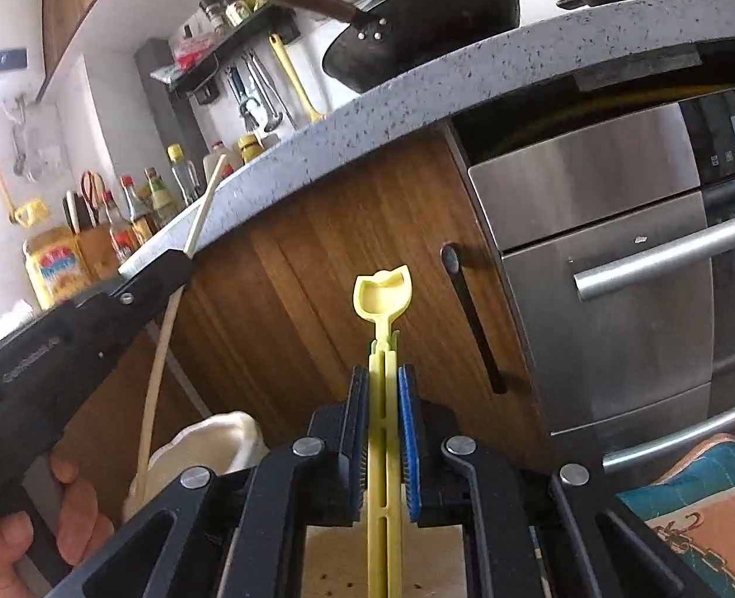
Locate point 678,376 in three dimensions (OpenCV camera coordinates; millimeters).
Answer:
(315, 82, 261)

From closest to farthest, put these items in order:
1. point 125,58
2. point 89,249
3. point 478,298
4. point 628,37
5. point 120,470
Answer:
point 628,37 < point 478,298 < point 120,470 < point 89,249 < point 125,58

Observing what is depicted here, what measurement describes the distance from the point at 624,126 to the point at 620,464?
32.0cm

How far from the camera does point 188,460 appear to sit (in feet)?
0.508

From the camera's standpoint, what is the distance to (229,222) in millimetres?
319

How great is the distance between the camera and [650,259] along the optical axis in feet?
0.660

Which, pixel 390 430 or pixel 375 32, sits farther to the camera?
pixel 375 32

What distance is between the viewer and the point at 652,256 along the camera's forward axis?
201mm

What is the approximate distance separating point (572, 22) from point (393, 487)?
28.4cm

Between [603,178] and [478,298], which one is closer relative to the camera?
[603,178]

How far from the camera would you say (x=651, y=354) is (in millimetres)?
264

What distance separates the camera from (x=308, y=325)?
373 millimetres

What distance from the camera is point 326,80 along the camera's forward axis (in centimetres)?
77.6

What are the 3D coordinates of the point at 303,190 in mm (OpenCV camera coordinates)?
(-58, -97, 312)

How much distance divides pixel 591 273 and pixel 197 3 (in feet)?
3.981

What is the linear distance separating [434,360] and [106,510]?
0.452m

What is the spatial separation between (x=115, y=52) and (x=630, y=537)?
54.05 inches

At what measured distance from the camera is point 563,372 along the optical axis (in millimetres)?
304

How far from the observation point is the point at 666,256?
19.4 cm

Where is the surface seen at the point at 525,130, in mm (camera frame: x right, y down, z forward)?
(135, -144, 266)

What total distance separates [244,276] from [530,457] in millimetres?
380

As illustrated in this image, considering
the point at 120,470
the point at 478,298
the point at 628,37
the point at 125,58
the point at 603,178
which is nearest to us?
the point at 628,37

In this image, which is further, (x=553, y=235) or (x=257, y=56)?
(x=257, y=56)
